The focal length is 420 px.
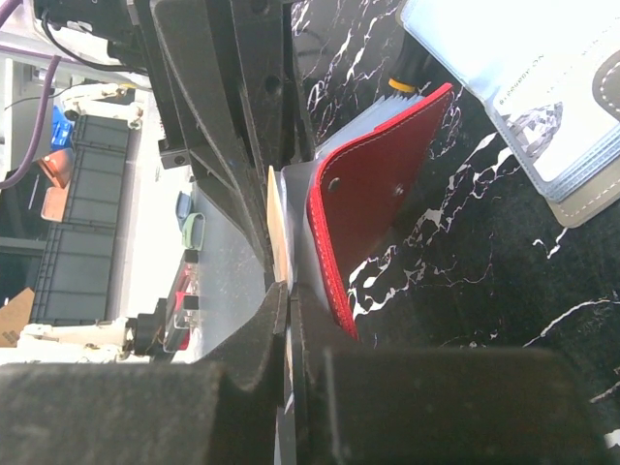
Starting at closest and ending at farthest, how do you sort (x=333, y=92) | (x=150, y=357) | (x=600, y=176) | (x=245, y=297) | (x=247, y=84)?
(x=600, y=176) → (x=247, y=84) → (x=333, y=92) → (x=245, y=297) → (x=150, y=357)

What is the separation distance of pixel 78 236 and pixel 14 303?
1.552 feet

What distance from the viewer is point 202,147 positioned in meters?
0.214

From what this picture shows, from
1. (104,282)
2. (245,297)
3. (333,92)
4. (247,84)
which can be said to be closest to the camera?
(247,84)

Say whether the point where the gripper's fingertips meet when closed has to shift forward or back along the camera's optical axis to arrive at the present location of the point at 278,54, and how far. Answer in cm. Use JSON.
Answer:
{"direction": "forward", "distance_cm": 3.1}

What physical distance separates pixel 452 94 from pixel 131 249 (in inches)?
95.63

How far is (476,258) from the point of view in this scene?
20.7 centimetres

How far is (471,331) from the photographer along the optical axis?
20.4cm

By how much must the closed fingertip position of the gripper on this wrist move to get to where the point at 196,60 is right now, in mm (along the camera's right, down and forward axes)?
(-35, -91, 25)

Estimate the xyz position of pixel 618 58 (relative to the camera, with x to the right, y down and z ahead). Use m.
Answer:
(0.076, -0.043, 0.105)

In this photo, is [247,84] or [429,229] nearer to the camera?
[247,84]

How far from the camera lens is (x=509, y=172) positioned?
0.195 meters

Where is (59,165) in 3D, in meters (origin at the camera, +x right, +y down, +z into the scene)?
(-1.541, -0.414, 2.520)

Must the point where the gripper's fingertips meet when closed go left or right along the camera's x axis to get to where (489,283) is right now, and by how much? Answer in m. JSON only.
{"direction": "right", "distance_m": 0.096}

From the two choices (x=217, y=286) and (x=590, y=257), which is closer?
(x=590, y=257)

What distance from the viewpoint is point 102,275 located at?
88.79 inches

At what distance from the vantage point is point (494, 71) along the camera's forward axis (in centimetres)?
19.5

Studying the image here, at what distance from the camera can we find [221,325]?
65.0 centimetres

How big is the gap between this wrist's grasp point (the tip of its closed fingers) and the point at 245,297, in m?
0.411

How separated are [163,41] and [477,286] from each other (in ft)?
0.584

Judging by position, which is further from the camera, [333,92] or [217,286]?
[217,286]

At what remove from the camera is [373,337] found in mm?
277

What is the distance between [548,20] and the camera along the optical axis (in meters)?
0.171

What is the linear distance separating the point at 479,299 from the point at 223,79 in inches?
6.09

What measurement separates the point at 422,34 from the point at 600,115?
10.3 cm

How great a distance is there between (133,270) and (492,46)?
241.1 centimetres

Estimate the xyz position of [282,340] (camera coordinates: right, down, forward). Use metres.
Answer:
(-0.006, 0.024, 0.093)
